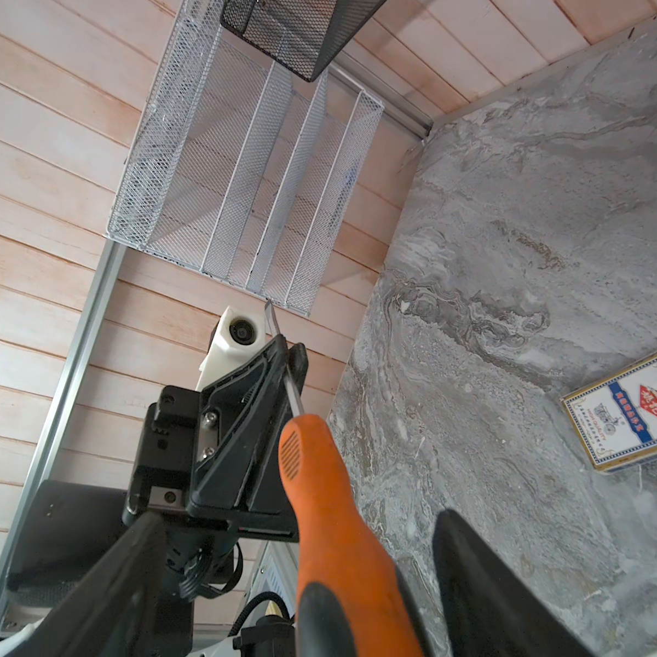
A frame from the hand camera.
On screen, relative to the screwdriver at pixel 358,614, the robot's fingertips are higher.
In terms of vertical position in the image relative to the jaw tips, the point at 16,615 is further down.
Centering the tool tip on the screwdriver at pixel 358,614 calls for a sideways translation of 1.3 centimetres right.
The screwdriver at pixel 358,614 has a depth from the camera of 7.3 centimetres.
